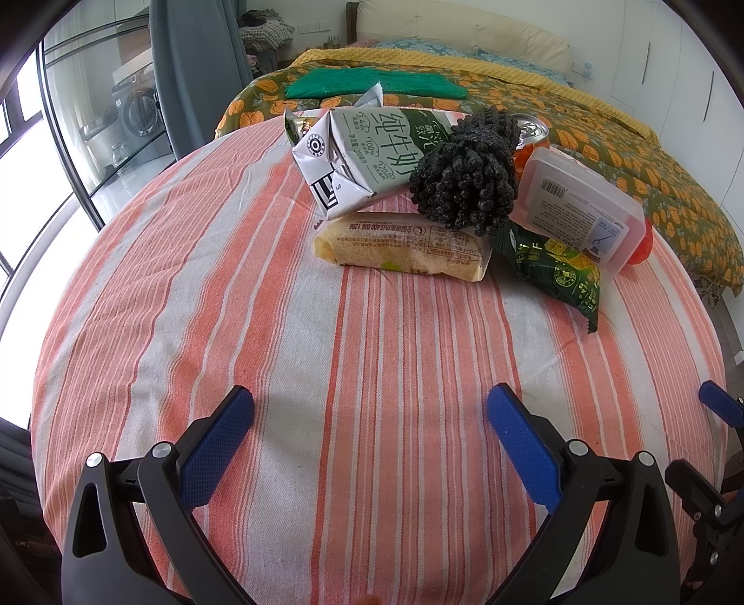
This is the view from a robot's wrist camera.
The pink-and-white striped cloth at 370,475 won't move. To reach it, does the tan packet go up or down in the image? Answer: down
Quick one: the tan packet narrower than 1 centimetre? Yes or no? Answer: No.
